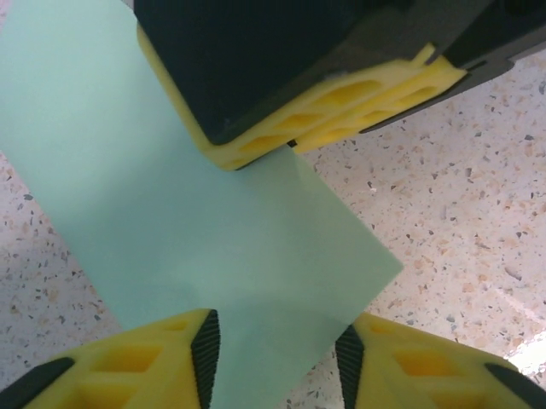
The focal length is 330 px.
| sensor-to-point at (300, 302) distance | 4.4 inches |
| far object the point at (226, 342) vs the point at (69, 157) | The point at (69, 157) |
| the point at (69, 157) → the point at (334, 371) length | 5.8 inches |
| measured depth of the point at (334, 371) | 4.9 inches |
| viewer distance to the point at (124, 152) | 5.6 inches |
